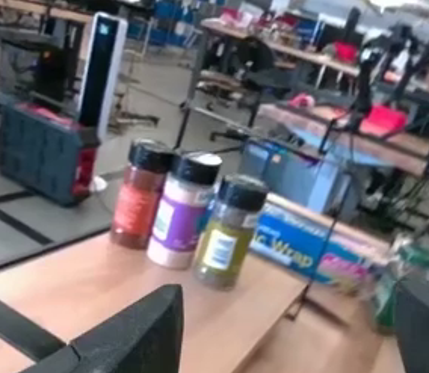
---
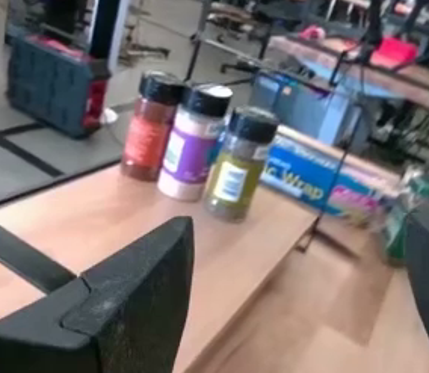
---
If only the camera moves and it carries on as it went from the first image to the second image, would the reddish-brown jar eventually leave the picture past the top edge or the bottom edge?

the top edge

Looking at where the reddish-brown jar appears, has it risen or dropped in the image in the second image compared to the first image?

risen

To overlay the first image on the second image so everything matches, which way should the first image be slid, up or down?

up

